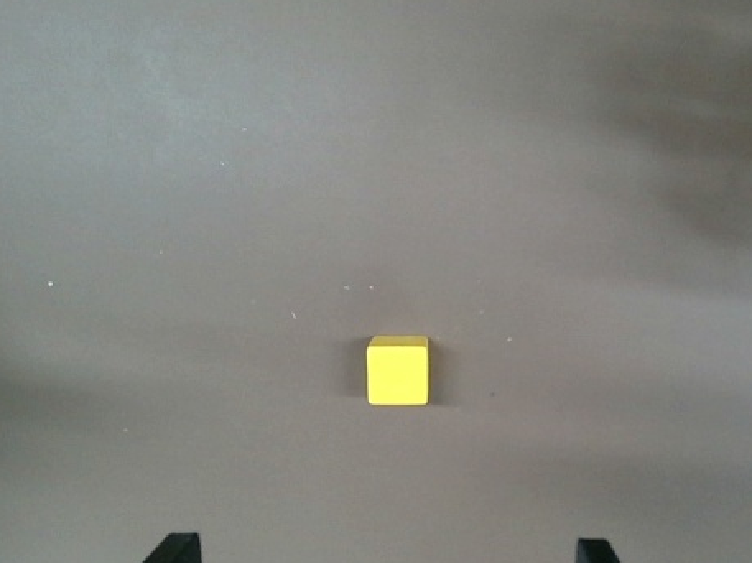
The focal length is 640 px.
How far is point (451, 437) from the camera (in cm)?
58.6
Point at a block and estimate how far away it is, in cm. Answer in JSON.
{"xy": [395, 371], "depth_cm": 52.2}
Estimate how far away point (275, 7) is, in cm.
52.2
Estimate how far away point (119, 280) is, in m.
0.564
